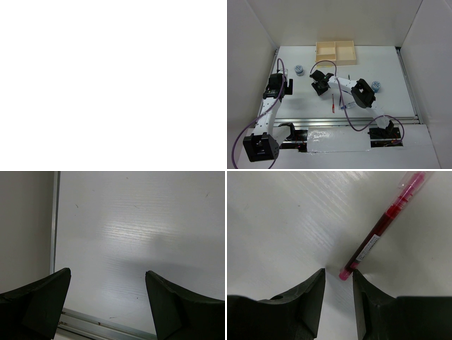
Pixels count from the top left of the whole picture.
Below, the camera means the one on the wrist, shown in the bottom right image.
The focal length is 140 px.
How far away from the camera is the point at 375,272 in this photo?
144 millimetres

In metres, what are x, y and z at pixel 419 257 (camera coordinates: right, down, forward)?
(0.073, 0.002, 0.128)

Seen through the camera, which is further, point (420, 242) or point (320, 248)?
point (320, 248)

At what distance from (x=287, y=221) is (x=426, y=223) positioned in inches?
4.93

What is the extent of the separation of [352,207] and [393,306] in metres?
0.101

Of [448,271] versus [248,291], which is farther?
[248,291]

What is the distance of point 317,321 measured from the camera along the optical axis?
11.5 centimetres

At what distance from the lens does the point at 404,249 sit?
0.128m

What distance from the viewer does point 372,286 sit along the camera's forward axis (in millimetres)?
95

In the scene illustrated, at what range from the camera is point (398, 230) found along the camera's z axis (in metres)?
0.122

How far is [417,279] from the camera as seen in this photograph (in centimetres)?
13.7

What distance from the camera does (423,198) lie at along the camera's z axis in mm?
108

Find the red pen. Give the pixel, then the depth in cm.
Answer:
(381, 229), 12.4 cm

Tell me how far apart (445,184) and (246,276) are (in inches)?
8.96

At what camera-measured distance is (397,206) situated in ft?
0.374

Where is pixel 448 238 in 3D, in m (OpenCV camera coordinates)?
(0.092, -0.014, 0.116)

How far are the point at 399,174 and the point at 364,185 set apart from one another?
27 mm

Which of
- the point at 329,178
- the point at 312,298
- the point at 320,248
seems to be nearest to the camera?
the point at 312,298
